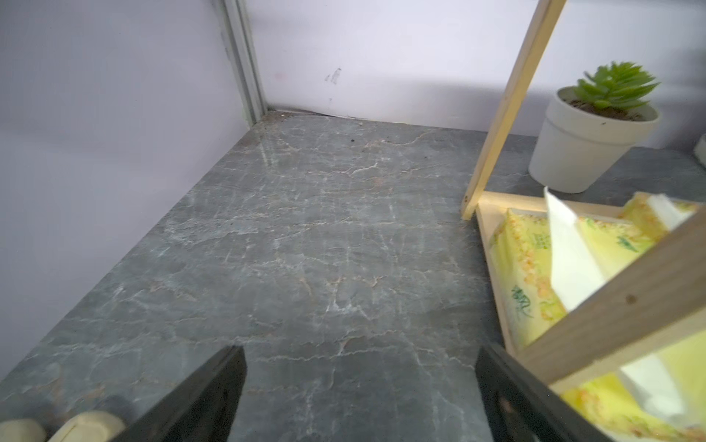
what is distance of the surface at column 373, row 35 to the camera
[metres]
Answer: It's roughly 0.378 metres from the lens.
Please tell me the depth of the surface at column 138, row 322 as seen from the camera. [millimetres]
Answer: That's 195 millimetres.
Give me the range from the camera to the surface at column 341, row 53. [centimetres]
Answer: The surface at column 341, row 53 sits about 40.1 centimetres away.
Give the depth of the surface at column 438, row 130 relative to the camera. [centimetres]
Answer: Its depth is about 40.3 centimetres.
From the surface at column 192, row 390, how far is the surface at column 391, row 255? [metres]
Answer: Estimated: 0.183 metres.
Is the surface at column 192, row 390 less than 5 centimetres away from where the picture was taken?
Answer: No.
